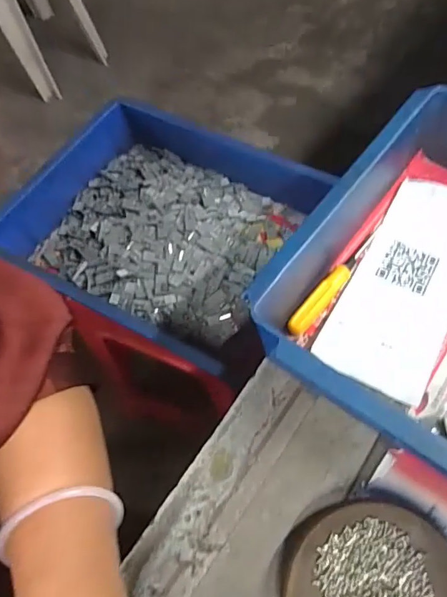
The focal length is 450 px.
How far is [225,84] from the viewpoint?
1.553 meters

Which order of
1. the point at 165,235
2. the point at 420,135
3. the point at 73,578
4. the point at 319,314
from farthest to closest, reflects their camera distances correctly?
the point at 165,235
the point at 420,135
the point at 319,314
the point at 73,578

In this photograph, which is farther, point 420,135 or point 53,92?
point 53,92

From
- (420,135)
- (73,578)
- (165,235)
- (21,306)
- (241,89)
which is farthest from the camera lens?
(241,89)

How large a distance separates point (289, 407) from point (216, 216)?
0.344 meters

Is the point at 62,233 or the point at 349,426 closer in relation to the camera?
the point at 349,426

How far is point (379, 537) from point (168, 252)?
1.361 ft

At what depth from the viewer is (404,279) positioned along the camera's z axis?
1.203 ft

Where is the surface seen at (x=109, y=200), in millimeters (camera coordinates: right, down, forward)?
(-152, -132, 659)

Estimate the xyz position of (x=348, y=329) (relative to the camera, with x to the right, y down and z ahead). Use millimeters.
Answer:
(99, 25, 346)

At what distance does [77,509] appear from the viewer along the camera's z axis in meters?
0.255

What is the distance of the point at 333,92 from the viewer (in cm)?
147.8

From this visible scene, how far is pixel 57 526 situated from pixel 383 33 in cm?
174.7

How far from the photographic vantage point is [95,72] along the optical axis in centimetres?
163.6

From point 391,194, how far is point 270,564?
319 millimetres

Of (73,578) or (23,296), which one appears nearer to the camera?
(73,578)

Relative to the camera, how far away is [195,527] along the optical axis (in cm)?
30.0

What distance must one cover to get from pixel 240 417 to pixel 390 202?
0.764 ft

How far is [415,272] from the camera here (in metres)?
0.368

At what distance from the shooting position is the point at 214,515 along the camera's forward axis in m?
0.302

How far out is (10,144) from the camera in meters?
1.630

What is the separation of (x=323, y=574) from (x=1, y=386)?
220 millimetres

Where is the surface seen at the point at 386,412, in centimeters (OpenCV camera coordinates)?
(9.4, 6.5, 24.8)
